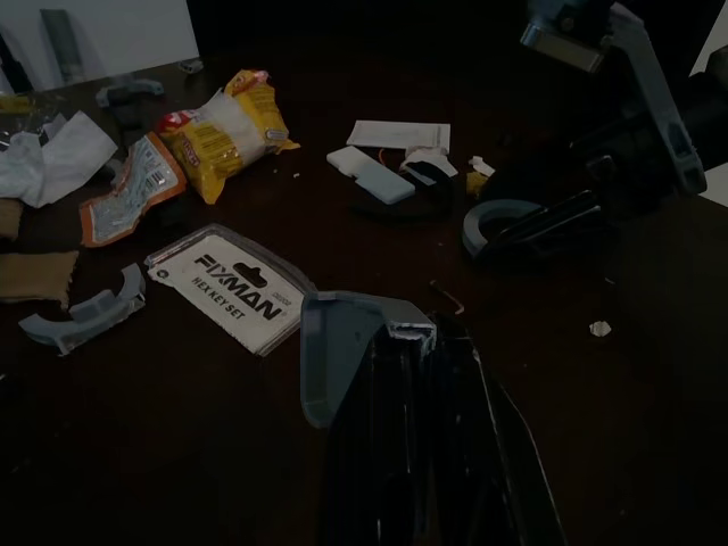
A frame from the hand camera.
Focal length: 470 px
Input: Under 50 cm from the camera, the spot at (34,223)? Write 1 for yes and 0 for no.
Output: 1
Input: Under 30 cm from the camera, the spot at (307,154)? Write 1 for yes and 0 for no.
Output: 0
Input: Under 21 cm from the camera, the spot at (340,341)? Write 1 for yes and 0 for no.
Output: 1
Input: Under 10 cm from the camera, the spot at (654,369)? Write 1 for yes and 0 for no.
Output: 0
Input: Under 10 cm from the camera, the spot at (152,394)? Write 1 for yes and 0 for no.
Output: 0
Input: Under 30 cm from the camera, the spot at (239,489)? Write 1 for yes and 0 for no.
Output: 1
